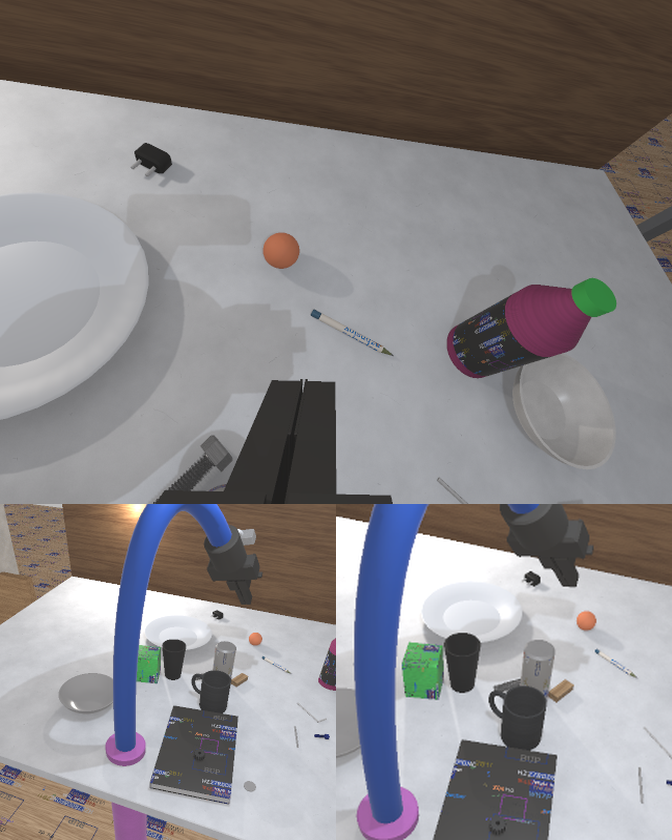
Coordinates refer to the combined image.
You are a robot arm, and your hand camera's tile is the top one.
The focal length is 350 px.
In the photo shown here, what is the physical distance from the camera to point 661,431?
18.02 inches

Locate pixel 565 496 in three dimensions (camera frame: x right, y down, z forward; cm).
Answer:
(25.0, 26.6, 38.4)

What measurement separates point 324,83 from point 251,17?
0.13 meters

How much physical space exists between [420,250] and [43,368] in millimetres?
432

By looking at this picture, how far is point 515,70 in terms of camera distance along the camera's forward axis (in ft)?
1.73

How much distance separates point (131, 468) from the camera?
0.30m

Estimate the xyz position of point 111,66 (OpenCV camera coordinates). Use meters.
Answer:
(-0.296, -0.244, 0.463)

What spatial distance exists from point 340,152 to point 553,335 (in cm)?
37.9

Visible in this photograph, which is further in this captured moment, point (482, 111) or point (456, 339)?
point (482, 111)

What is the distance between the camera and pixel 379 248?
48.0cm

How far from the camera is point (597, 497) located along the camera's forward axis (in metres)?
0.39

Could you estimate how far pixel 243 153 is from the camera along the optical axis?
19.55 inches

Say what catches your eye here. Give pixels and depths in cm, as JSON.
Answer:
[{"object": "ball", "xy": [281, 250], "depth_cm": 39.1}, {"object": "bottle", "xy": [527, 326], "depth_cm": 32.0}, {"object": "bowl", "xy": [565, 412], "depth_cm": 42.8}, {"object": "pen", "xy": [349, 332], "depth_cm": 40.0}, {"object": "plate", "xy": [62, 294], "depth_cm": 34.3}, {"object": "bolt", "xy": [204, 465], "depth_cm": 29.7}]

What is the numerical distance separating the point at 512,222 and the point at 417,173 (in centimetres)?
17.7

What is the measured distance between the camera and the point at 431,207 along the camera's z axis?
1.791ft

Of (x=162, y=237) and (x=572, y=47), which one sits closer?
(x=162, y=237)

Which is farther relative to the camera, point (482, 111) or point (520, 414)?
point (482, 111)

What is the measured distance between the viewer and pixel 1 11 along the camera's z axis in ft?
1.30
